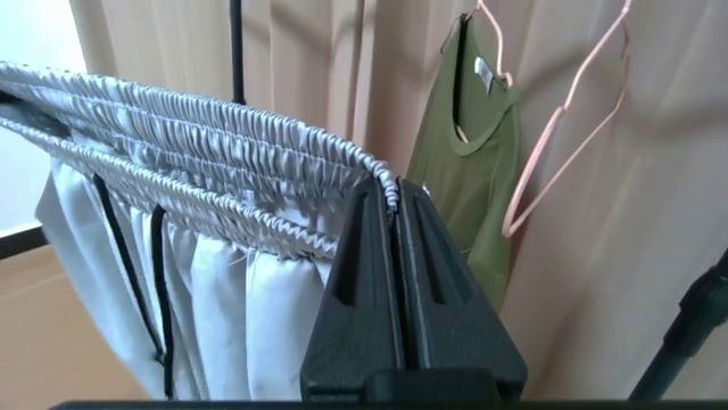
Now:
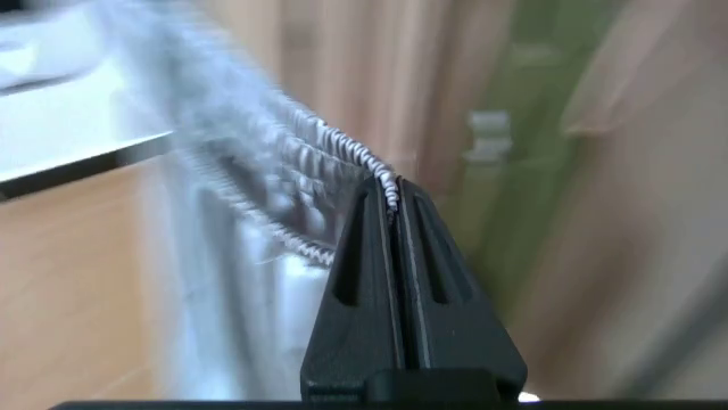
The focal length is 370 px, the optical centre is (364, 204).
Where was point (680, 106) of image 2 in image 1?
[589, 175]
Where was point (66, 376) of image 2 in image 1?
out of view
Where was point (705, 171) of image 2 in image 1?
[619, 232]
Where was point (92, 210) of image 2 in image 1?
[0, 301]
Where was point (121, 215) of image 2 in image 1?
[36, 305]
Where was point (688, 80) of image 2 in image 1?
[591, 153]
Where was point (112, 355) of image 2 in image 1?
out of view
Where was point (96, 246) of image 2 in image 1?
[0, 346]
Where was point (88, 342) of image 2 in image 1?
out of view
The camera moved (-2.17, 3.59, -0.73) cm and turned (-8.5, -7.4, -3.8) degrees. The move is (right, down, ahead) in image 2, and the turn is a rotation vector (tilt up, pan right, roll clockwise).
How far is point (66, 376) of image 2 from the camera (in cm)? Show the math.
Match in image 1: out of view, so can't triangulate
Estimated depth ~ 91.1 cm
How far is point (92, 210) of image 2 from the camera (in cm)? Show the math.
Match in image 1: (0, 301)
Lens distortion: too large to triangulate
Estimated depth ~ 139.8 cm
